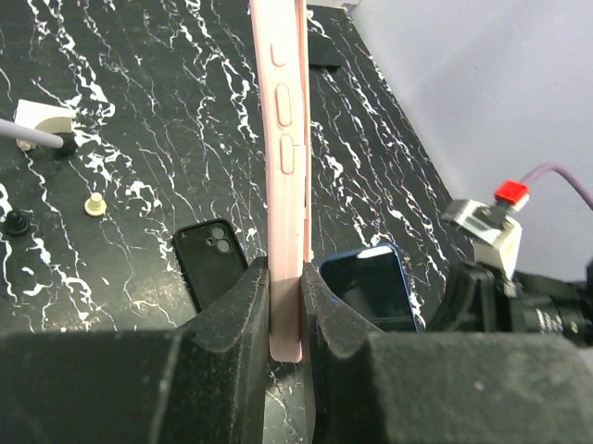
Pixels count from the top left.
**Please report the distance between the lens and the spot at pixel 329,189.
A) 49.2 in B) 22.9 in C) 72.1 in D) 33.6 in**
B

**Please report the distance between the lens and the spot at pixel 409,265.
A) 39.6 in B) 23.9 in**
B

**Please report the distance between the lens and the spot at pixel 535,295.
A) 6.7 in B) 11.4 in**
B

